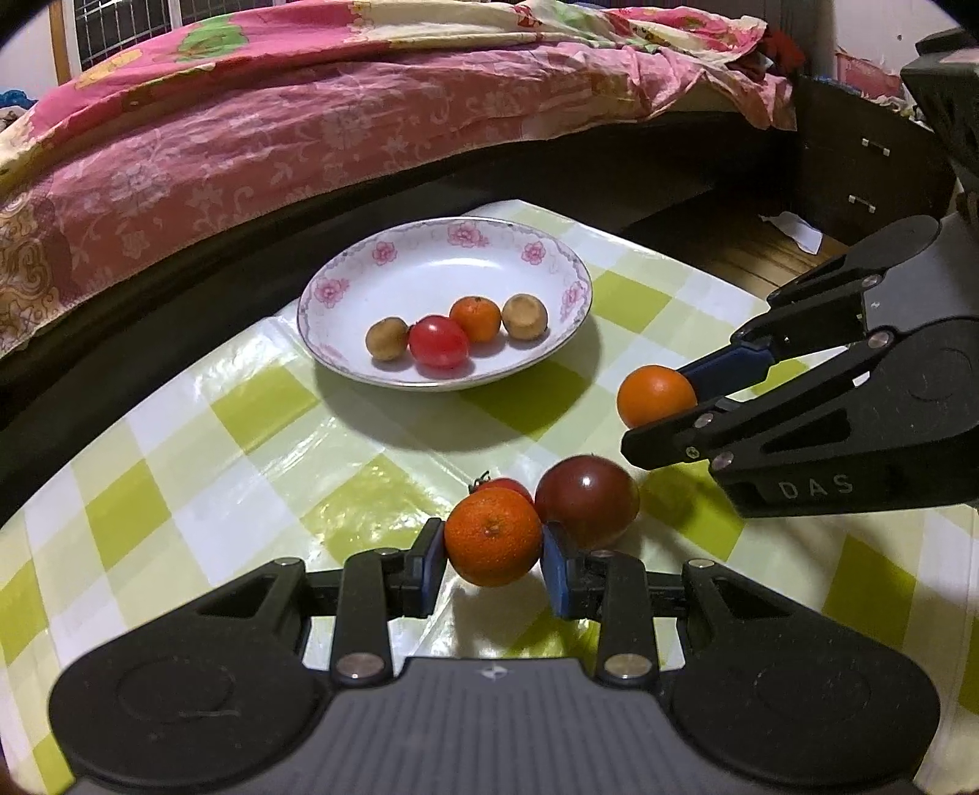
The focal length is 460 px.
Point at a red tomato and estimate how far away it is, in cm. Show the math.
Location: (436, 340)
Opposite edges: (408, 339), (468, 344)
Span in the image = sqrt((468 - 408)**2 + (344 - 339)**2) = 60 px
Physical span ~ 3.4 cm
Depth = focal length * physical span / span in the image = 460 * 3.4 / 60 = 26.1 cm
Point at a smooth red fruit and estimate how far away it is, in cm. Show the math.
Location: (586, 492)
Opposite edges: (548, 470), (627, 526)
Span in the image = sqrt((627 - 548)**2 + (526 - 470)**2) = 97 px
Physical span ~ 3.9 cm
Depth = focal length * physical span / span in the image = 460 * 3.9 / 97 = 18.5 cm
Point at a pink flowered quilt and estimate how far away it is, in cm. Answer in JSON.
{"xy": [219, 122], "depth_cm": 22.9}
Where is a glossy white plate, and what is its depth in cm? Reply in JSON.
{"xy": [409, 271], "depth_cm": 32.4}
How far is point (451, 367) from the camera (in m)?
0.252
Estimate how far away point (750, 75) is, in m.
0.735
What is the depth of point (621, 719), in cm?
4.8
